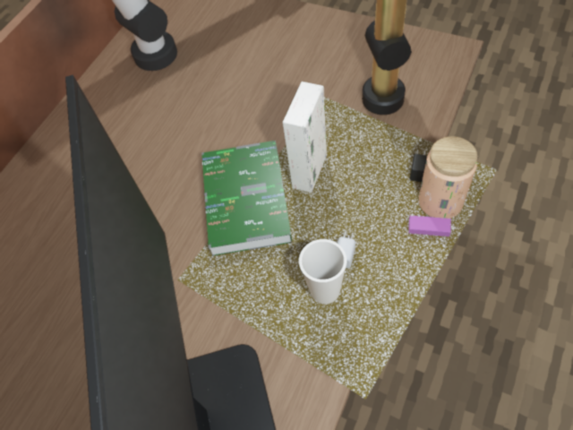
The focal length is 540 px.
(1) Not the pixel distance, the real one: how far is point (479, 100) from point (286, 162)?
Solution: 1221mm.
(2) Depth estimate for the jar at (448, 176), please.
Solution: 826mm.
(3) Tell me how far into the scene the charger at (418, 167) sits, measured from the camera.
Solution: 947mm.
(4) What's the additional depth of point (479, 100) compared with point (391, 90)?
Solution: 946mm.
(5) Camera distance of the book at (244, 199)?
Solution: 953mm.
